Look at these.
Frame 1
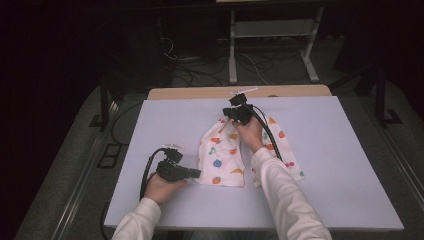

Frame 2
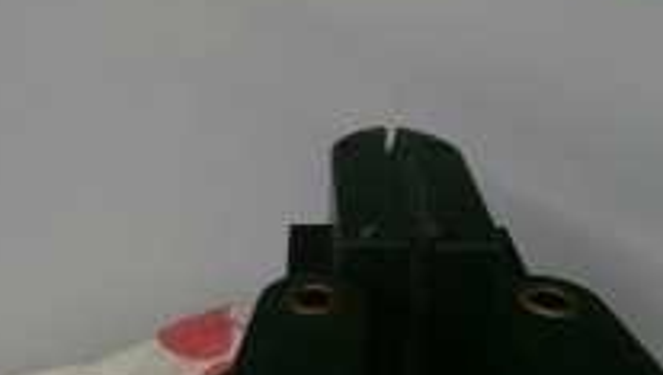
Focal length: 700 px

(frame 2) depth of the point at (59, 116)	20.2 cm
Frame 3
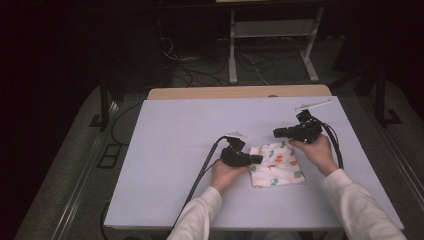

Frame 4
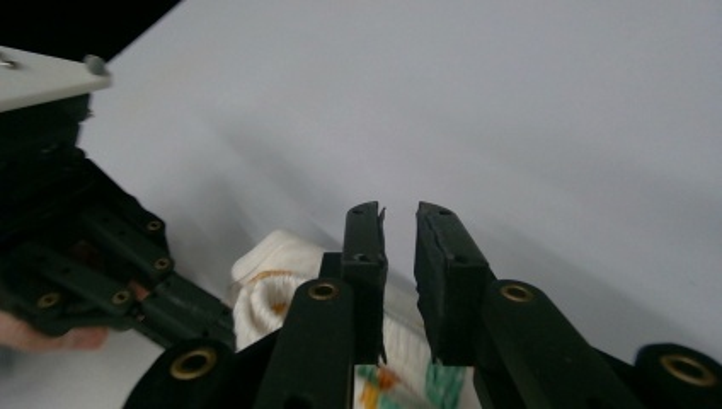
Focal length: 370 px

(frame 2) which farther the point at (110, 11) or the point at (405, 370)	the point at (110, 11)
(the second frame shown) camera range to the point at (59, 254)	17.7 cm
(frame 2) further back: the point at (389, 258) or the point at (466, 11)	the point at (466, 11)
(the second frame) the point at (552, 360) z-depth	6.4 cm
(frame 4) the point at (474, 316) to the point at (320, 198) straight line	15.8 cm
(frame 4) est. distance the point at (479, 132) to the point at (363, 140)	7.0 cm
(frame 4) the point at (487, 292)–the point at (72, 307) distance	15.5 cm
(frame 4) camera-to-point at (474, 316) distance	7.1 cm
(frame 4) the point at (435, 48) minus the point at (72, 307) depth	11.2 cm
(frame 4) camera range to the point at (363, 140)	23.3 cm
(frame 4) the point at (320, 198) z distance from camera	22.1 cm
